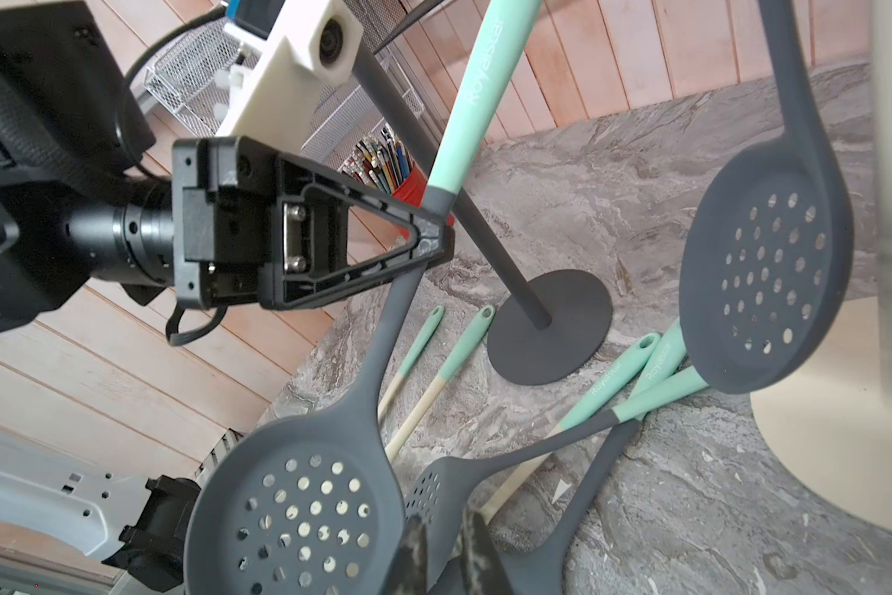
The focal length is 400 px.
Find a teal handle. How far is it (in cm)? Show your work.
Pixel: (515, 4)
Opposite edges: (467, 64), (508, 81)
Size in the image = sqrt((508 - 467)^2 + (81 - 64)^2) = 44 px
Physical size: about 1.8 cm
Depth = focal length * physical size / size in the image = 400 * 1.8 / 44 = 16.4 cm
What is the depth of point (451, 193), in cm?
17.5
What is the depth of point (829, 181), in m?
0.135
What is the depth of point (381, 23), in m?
0.665
